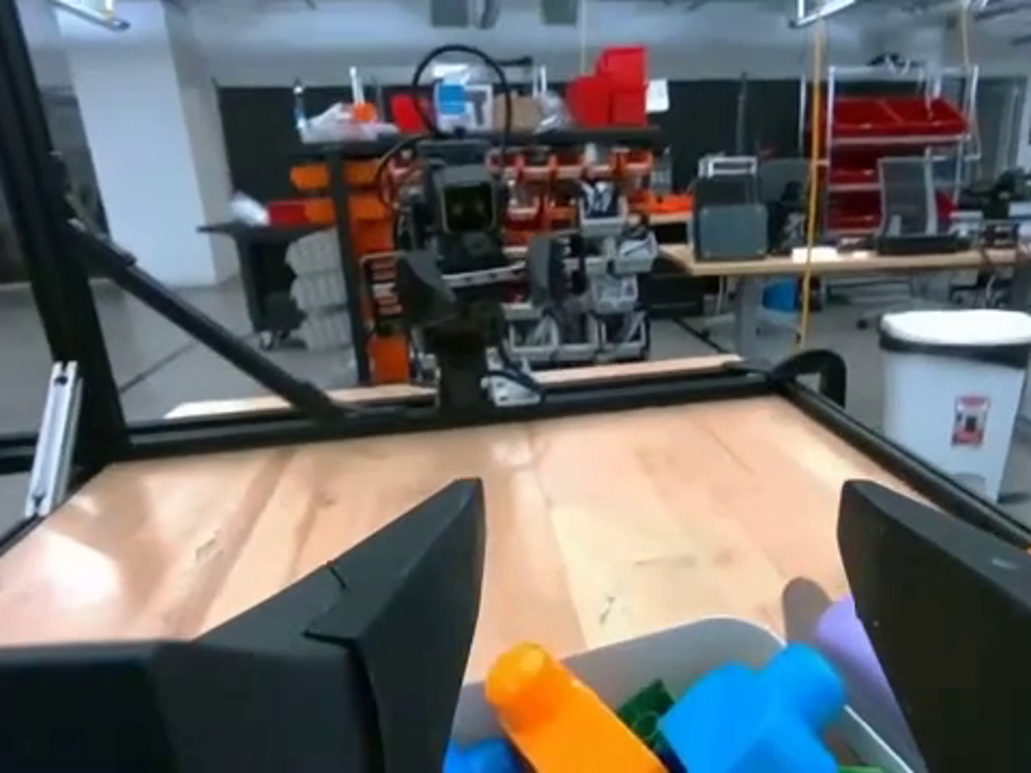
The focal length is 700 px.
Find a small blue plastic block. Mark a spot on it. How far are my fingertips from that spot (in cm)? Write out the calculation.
Where the fingertips would meet: at (667, 509), depth ~ 10.9 cm
Small blue plastic block: at (742, 726), depth ~ 21.4 cm
Ahead = object depth - fingertip depth = 21.4 - 10.9 = 10.5 cm
Right of the fingertips ~ 3.3 cm
Down from the fingertips ~ 8.5 cm
Total distance = sqrt(ahead**2 + right**2 + down**2) = sqrt(10.5**2 + 3.3**2 + 8.5**2) = 13.9 cm
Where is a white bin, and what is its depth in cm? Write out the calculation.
Pixel: (956, 353)
Edge pixels: (885, 374), (1018, 408)
Apparent size = sqrt((1018 - 885)**2 + (408 - 374)**2) = 137 px
Physical size ~ 42.0 cm
Depth = focal length * physical size / apparent size = 700 * 42.0 / 137 = 214.6 cm
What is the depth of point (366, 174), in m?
2.453
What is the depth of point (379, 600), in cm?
6.8
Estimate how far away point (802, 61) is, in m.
4.977
